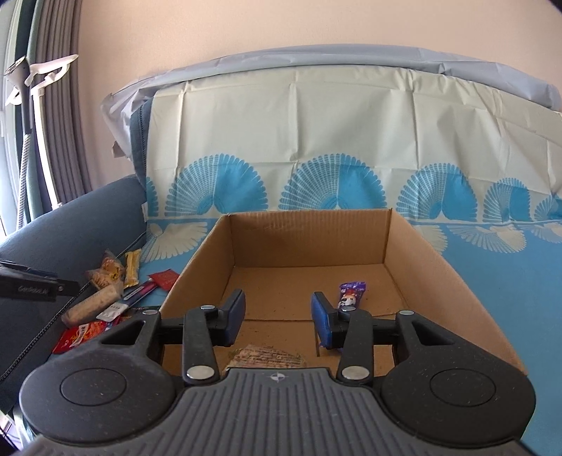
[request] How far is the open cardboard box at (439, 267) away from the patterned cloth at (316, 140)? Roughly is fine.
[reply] 0.46 m
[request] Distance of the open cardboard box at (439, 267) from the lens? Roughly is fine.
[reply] 0.26 m
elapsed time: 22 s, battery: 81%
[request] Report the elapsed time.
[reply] The elapsed time is 22 s.
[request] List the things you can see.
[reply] I can see an open box, several small packaged items, a blue and cream patterned cover, a grey curtain and black gripper fingers.
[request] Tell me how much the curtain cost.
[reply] I can't tell what the curtain cost from a photo.
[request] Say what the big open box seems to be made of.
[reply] Brown cardboard
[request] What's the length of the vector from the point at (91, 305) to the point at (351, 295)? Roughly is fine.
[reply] 0.41 m
